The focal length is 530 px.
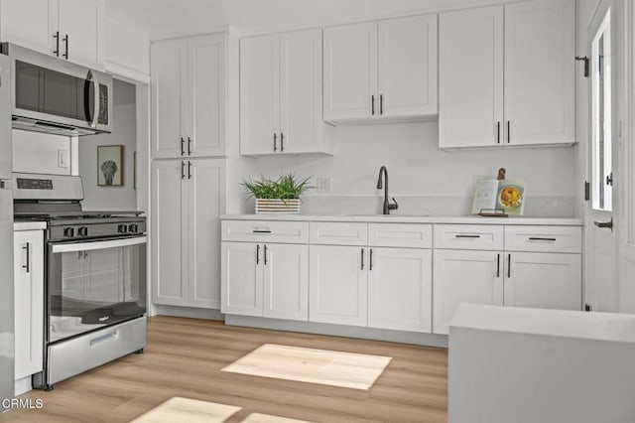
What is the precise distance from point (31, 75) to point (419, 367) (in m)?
2.76

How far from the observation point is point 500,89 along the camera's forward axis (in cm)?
372

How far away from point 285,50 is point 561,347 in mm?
3648

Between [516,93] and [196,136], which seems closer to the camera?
[516,93]

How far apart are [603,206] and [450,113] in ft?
4.46

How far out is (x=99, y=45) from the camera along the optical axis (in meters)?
3.67

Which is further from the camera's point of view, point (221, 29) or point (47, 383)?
point (221, 29)

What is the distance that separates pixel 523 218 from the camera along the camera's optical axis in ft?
11.3

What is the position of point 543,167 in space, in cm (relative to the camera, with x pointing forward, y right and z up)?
(392, 167, 33)

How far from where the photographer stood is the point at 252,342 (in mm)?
3762

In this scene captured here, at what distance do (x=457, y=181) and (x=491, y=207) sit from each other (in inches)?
14.4

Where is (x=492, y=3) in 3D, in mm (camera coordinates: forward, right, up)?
(3721, 1231, 1461)

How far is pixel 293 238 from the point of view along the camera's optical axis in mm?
4016

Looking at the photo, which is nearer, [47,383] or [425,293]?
[47,383]

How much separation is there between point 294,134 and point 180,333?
1.80 meters

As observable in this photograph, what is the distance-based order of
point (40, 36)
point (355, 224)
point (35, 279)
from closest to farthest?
point (35, 279)
point (40, 36)
point (355, 224)

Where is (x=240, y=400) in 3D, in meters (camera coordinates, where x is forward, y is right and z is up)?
(2.63, -0.38, -0.94)

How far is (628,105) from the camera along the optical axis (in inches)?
80.7

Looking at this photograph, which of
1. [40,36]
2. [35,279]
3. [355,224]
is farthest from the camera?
[355,224]

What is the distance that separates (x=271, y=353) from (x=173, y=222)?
5.41 ft

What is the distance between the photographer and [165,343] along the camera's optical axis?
3719mm

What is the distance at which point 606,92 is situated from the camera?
106 inches

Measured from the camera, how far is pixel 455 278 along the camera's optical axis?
3.57m
